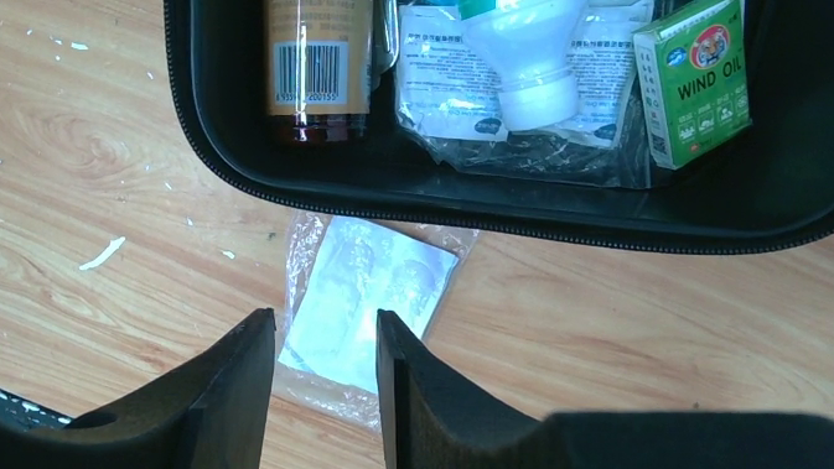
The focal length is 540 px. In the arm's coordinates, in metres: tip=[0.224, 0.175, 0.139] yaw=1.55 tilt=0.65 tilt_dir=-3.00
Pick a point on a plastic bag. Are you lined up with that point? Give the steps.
Plastic bag: at (366, 266)
Spot straight below the gripper: (361, 237)
Gap right in the picture ≈ 0.002 m
Gap up in the picture ≈ -0.015 m
Picture right, in the arm's axes = (cos(yaw), sin(yaw)) = (cos(1.55), sin(1.55)) = (0.021, 1.000)
Picture up, in the arm's axes = (-sin(yaw), cos(yaw)) = (-1.000, 0.021)
Move = gap right * picture right + gap up * picture up = 0.002 * (0.021, 1.000) + (-0.015) * (-1.000, 0.021) = (0.015, 0.002) m
Goal = tip + move = (0.224, 0.175) + (0.015, 0.002) = (0.239, 0.177) m
Distance to move = sqrt(0.015^2 + 0.002^2) = 0.015 m
Lined up (within 0.02 m)? 0.015 < 0.02, so yes
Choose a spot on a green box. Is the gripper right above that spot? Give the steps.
Green box: at (690, 43)
Spot straight below the gripper: (361, 237)
Gap right in the picture ≈ 0.122 m
Gap up in the picture ≈ 0.083 m
Picture right, in the arm's axes = (cos(yaw), sin(yaw)) = (cos(1.55), sin(1.55)) = (0.021, 1.000)
Picture up, in the arm's axes = (-sin(yaw), cos(yaw)) = (-1.000, 0.021)
Move = gap right * picture right + gap up * picture up = 0.122 * (0.021, 1.000) + 0.083 * (-1.000, 0.021) = (-0.080, 0.124) m
Goal = tip + move = (0.224, 0.175) + (-0.080, 0.124) = (0.144, 0.299) m
Distance to move = sqrt((-0.080)^2 + 0.124^2) = 0.148 m
Lined up (within 0.02 m)? 0.148 >= 0.02, so no
